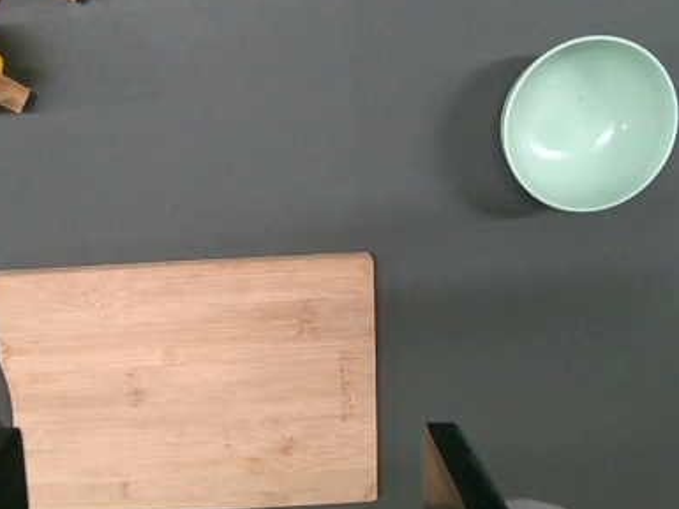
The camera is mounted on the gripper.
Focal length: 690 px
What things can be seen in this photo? A pale green bowl, a wooden cutting board, part of a small wooden item at the left edge, and parts of the gripper are visible on a grey surface.
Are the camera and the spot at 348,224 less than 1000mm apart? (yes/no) Yes.
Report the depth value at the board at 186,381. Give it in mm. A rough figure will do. 602mm.
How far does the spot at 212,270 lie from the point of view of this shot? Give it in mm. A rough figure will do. 577mm.
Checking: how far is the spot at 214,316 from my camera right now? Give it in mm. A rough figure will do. 588mm.
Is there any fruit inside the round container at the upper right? No, it is empty.
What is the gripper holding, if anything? Nothing that can be seen
